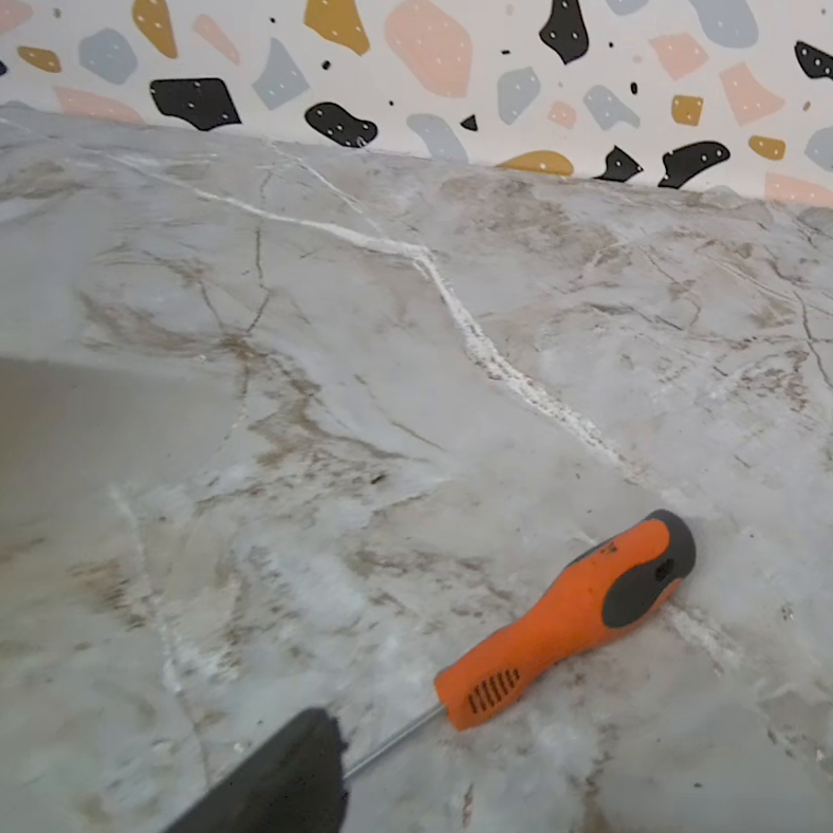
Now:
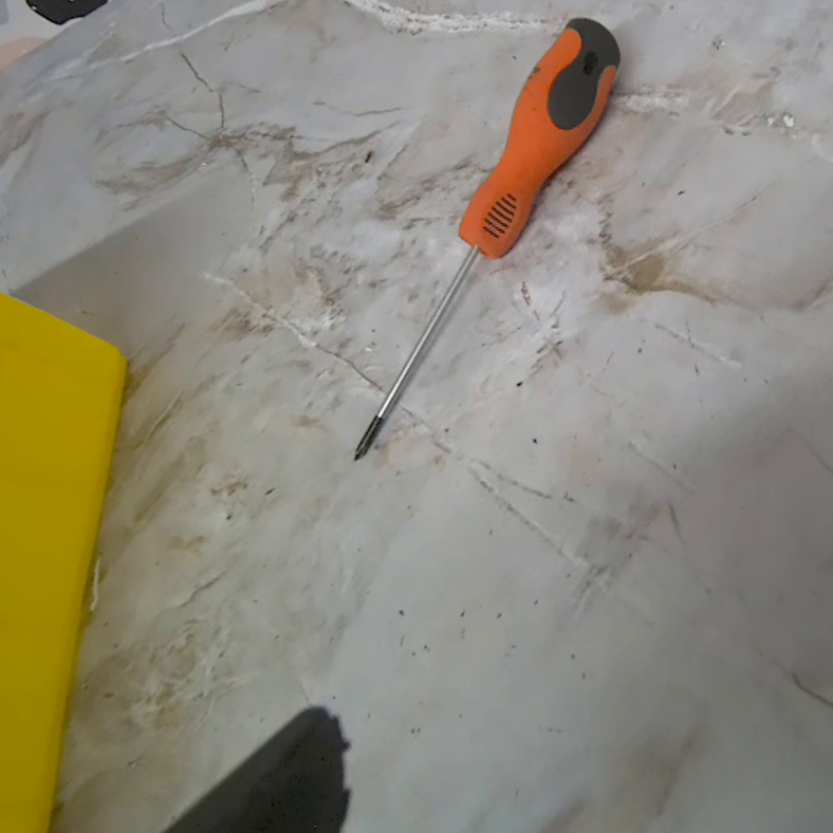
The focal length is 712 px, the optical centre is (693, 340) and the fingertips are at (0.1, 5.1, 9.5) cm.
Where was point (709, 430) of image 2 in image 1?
out of view
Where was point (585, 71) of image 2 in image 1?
[656, 574]
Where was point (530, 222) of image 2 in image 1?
[516, 702]
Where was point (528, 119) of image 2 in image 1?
[578, 594]
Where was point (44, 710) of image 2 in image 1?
out of view
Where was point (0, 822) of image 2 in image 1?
out of view
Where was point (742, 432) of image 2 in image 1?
out of view
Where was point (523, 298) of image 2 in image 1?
[462, 811]
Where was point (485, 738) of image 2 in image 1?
out of view
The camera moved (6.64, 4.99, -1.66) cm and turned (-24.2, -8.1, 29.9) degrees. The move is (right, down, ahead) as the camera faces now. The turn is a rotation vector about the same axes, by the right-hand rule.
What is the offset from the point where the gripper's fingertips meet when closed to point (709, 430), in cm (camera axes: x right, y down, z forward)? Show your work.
Same point in image 1: out of view, so can't triangulate
Estimated depth ~ 19.0 cm
Right of the camera ~ 0.4 cm
Down from the camera ~ 2.2 cm
From the fingertips = (right, down, depth) - fingertips = (0.4, 2.2, 19.0) - (0.1, 5.1, 9.5) = (0.3, -2.9, 9.5) cm
Between the fingers? no
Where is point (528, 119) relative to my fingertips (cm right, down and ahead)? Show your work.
Same point in image 1: (578, 594)
Lens distortion: small
With the camera's turn undone = (578, 594) rotated by (24.2, 8.1, -29.9) degrees = (738, 292)
Parallax in x = 738 - 528 = 210 px
Pixels from centre = 738 - 693 = 45 px
Depth = (focal length * move right - pixels from centre * move ahead) / parallax = (712 * 6.64 - 45 * (-1.66)) / 210 = (4727.68 - (-74.7)) / 210 = 4802.38 / 210 = 22.9 cm
Right of the camera ~ -5.3 cm
Down from the camera ~ -6.6 cm
From the fingertips = (right, down, depth) - fingertips = (-5.3, -6.6, 22.9) - (0.1, 5.1, 9.5) = (-5.4, -11.7, 13.4) cm
Between the fingers? no
